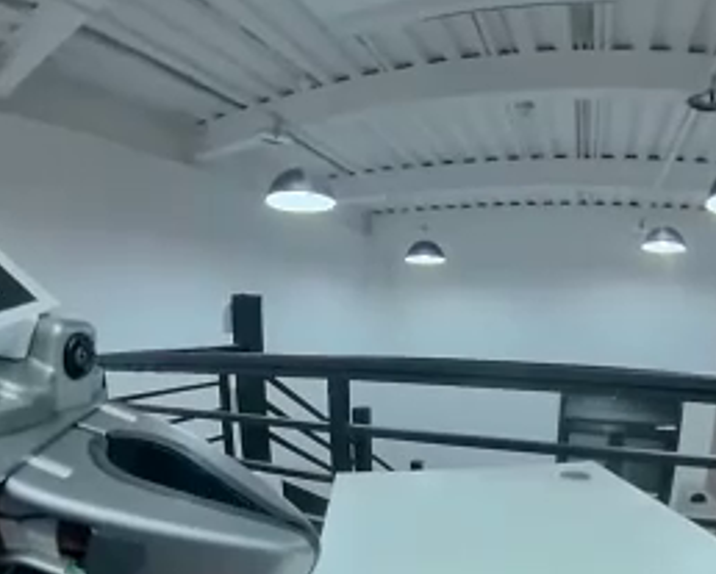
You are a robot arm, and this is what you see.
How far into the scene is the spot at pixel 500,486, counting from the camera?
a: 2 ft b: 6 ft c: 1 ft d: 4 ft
a
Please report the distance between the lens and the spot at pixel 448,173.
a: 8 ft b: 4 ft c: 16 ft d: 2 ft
c
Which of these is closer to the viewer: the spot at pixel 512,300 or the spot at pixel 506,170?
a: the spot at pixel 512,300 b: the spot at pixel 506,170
b
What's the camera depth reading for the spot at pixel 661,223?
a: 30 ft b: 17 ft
b
